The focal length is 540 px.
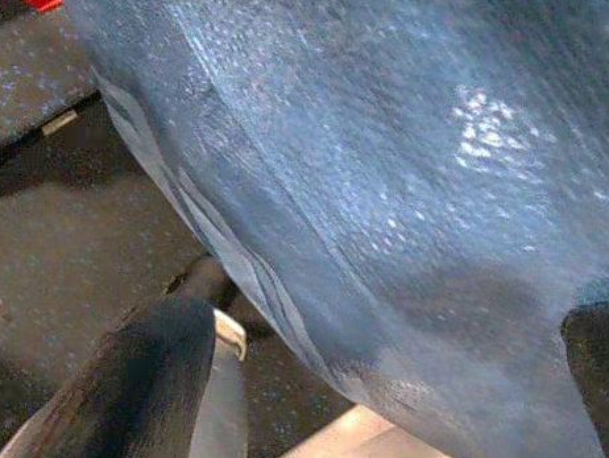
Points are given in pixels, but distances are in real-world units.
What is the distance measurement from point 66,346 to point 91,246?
12.8 cm

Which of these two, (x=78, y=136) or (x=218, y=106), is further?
(x=78, y=136)

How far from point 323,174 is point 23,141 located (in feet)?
1.940

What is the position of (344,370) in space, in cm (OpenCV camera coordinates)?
(1.8, 6.2, 23.1)

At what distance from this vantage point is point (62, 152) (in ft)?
2.045

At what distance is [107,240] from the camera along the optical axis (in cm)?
63.9

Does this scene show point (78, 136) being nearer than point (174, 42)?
No

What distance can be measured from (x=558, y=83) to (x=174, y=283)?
0.603 m

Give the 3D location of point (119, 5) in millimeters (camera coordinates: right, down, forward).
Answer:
(-65, -79, 192)

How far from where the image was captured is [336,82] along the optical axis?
0.366 ft

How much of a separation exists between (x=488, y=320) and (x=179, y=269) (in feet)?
1.842

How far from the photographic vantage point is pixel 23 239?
0.630 metres

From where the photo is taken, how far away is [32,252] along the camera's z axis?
63.3 centimetres

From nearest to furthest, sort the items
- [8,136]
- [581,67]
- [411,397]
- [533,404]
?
[581,67]
[533,404]
[411,397]
[8,136]

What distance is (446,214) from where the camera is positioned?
0.362 ft

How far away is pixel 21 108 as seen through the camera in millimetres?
618

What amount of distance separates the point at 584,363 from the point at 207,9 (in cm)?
11.6

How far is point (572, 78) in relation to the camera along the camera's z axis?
0.075 m

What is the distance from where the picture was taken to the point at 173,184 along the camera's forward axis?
0.294m

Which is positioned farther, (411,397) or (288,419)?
(288,419)

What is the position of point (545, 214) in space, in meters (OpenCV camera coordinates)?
(0.043, -0.003, 0.094)

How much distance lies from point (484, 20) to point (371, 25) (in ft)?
0.073

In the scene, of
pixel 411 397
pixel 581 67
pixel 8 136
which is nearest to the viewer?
pixel 581 67
